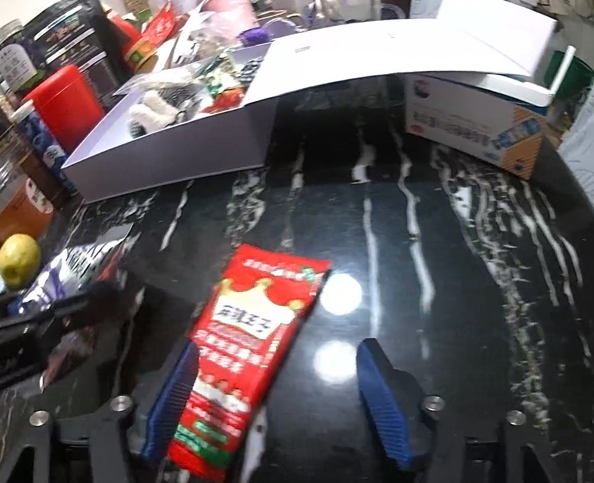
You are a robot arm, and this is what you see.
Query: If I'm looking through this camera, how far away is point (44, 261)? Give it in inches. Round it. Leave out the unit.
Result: 10
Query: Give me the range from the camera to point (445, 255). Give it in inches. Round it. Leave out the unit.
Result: 6
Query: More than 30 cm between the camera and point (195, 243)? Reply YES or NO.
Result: NO
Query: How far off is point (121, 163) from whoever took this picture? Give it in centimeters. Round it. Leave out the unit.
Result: 24
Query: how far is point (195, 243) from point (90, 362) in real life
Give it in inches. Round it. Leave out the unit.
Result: 5
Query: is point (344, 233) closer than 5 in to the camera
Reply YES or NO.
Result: NO
